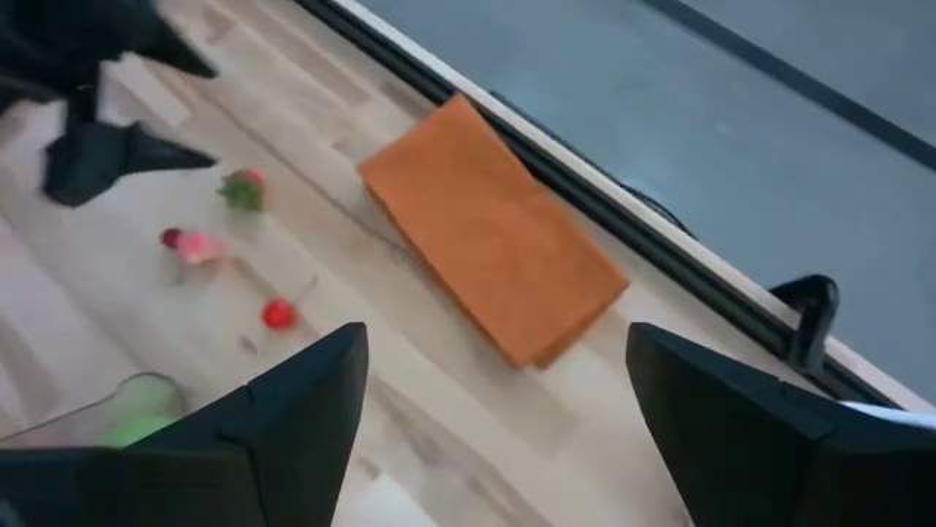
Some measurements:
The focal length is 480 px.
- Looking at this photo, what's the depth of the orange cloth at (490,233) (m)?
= 0.414
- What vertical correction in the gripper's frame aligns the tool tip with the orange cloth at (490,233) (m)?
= down by 0.066
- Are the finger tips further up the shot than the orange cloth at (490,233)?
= no
